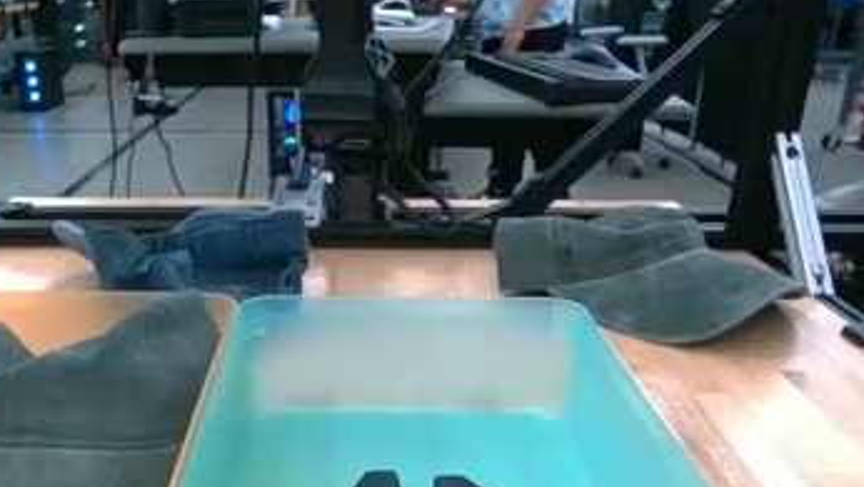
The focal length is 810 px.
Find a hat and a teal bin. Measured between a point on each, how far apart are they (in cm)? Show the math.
Hat: at (628, 263), depth ≈ 63.7 cm
Teal bin: at (420, 388), depth ≈ 46.9 cm
Difference across the image ≈ 20.4 cm
Depth difference = 63.7 - 46.9 = 16.8 cm
Total distance = √(difference across the image² + depth difference²) = √(20.4² + 16.8²) = 26.4 cm
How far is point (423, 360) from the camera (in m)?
0.460
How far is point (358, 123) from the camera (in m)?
0.700
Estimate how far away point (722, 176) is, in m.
0.812
